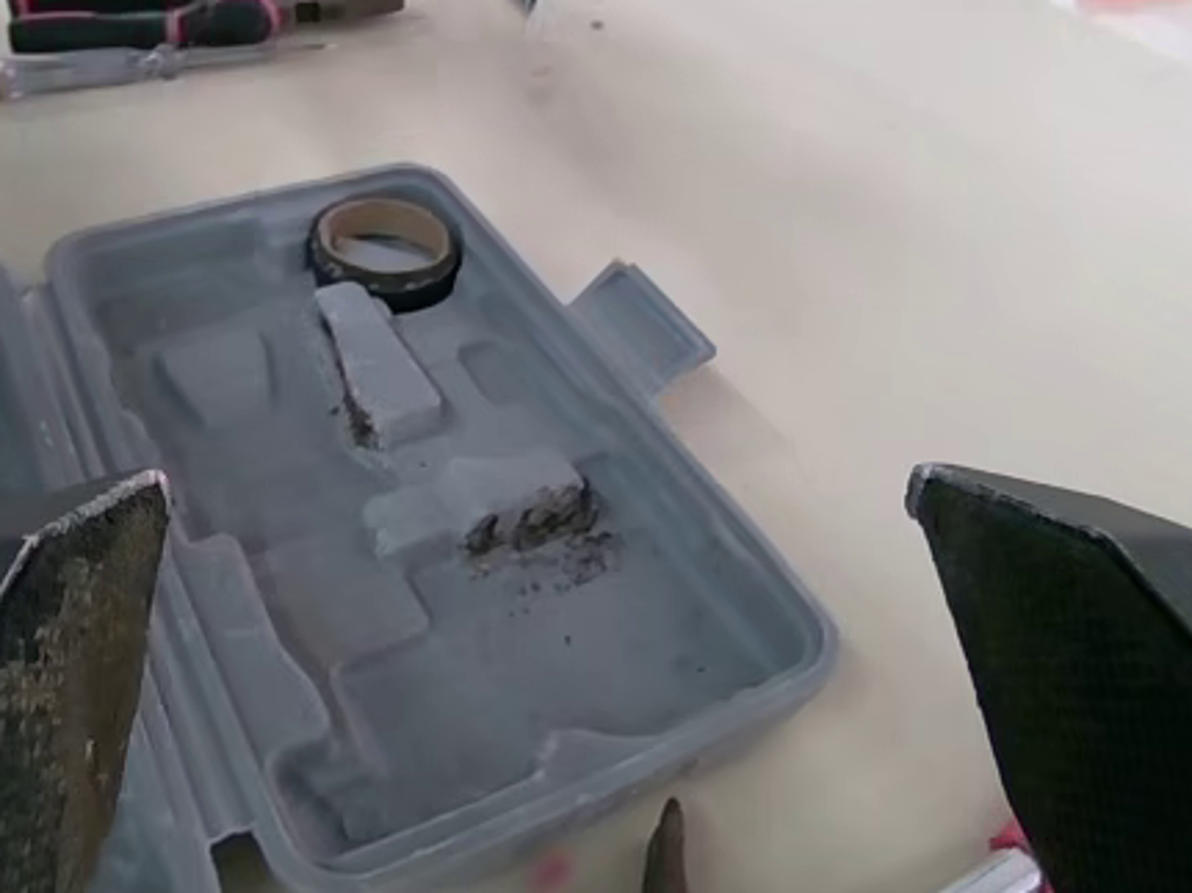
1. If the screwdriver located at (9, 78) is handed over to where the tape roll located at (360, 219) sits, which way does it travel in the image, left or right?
right
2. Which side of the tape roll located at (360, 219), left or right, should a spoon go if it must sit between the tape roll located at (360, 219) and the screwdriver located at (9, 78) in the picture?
left
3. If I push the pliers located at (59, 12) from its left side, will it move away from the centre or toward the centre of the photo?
toward the centre
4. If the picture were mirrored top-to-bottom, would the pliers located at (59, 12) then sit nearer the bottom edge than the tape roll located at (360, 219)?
yes
